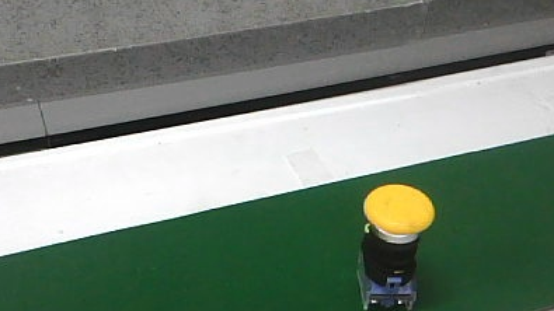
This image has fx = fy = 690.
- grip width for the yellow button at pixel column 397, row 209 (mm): 38
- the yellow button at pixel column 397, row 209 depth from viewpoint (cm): 38
